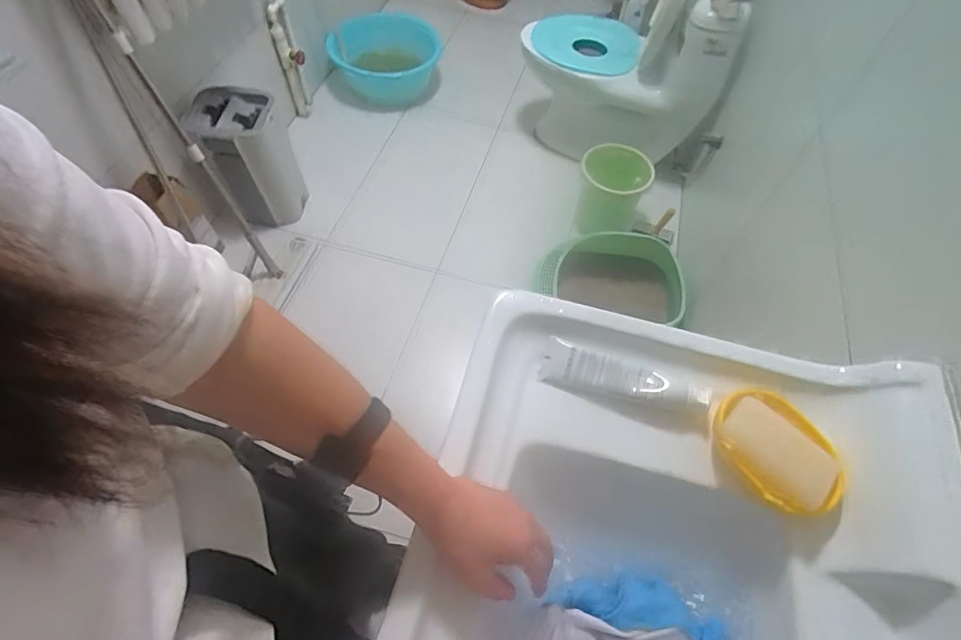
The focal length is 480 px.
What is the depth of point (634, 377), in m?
0.513
